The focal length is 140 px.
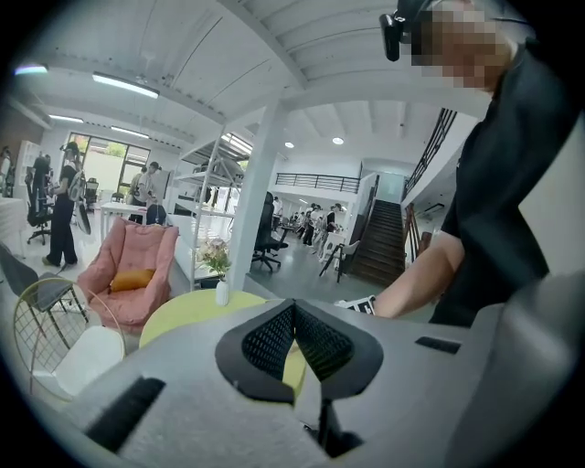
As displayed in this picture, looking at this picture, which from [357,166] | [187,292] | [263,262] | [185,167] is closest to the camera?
[187,292]

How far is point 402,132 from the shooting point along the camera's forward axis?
14.739 ft

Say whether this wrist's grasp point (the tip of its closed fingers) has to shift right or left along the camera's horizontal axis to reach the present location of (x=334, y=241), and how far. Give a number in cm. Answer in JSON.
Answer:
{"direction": "right", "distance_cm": 96.7}

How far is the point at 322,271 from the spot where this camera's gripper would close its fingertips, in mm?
2550

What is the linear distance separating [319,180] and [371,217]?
366.7 centimetres

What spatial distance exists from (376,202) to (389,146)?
3.156m

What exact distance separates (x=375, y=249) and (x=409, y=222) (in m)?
1.574

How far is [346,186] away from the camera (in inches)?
268.86

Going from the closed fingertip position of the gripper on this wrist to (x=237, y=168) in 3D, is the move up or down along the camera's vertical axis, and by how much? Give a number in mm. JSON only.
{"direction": "up", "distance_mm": 860}

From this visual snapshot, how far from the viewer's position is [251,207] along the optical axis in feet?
5.291

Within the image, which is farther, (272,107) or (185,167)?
(185,167)

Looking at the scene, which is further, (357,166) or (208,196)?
(357,166)

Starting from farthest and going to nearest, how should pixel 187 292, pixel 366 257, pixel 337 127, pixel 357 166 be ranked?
1. pixel 357 166
2. pixel 337 127
3. pixel 366 257
4. pixel 187 292

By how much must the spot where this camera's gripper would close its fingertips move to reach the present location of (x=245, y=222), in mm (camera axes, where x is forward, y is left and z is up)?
(1490, 578, 166)

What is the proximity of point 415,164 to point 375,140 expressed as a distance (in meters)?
2.459

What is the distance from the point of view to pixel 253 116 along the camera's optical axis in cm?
182.4

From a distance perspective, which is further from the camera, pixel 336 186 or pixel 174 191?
pixel 336 186

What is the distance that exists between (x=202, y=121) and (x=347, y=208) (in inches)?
265.52

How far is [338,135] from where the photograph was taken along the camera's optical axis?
6.156 m

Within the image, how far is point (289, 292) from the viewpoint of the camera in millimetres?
1657

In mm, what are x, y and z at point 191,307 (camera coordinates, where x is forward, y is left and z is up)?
(476, 439, -327)

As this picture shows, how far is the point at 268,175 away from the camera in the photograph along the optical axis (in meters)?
1.670

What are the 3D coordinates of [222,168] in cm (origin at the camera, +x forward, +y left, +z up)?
(143.8, 82.7, 74.3)

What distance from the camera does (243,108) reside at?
6.170ft

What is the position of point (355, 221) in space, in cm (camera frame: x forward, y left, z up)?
(280.4, -131.7, 22.1)

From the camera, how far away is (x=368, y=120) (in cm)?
463.4

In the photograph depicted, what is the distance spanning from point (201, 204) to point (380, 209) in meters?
6.319
